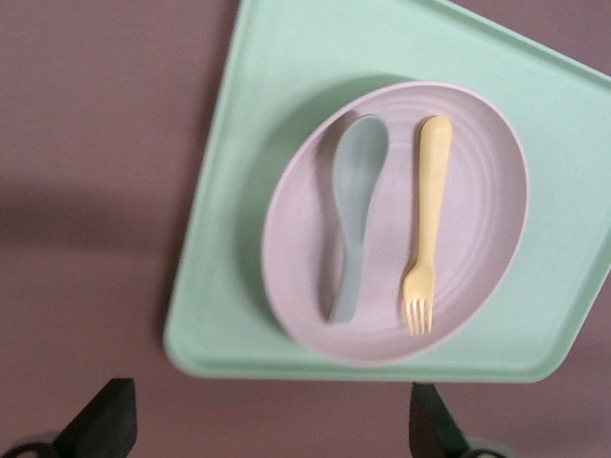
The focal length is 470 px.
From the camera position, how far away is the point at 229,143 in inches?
10.63

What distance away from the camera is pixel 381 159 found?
27.4cm

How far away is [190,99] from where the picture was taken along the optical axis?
0.847 feet

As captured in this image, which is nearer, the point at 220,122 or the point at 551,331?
the point at 220,122

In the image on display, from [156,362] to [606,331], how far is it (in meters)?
0.431

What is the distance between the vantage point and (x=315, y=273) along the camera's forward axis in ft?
0.992

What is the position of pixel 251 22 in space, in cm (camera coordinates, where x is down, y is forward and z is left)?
(-11.2, 25.3, 3.0)

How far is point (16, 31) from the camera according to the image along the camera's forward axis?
220 mm

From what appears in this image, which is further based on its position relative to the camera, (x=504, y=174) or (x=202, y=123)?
(x=504, y=174)

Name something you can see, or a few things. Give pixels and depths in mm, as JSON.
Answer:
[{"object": "plate", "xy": [479, 196], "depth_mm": 330}]

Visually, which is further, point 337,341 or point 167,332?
point 337,341

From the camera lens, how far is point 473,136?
1.001 ft

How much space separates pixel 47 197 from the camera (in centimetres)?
24.9

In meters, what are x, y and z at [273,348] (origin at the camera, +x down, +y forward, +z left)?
(0.084, 0.326, 0.023)

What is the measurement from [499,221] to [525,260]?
0.236ft

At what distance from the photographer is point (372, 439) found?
401 mm

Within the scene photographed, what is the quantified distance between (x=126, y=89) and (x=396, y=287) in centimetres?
21.6

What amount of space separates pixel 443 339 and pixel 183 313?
188mm
